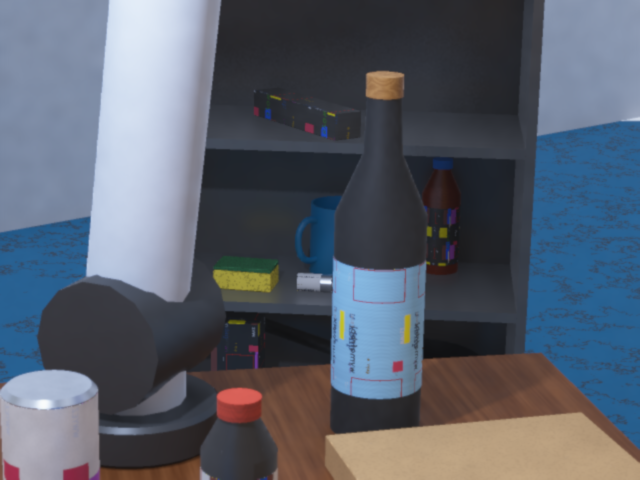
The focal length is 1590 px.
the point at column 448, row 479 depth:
118 centimeters
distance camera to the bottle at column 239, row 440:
106 centimeters
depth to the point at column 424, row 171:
243 centimeters
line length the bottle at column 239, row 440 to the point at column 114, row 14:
34 centimeters
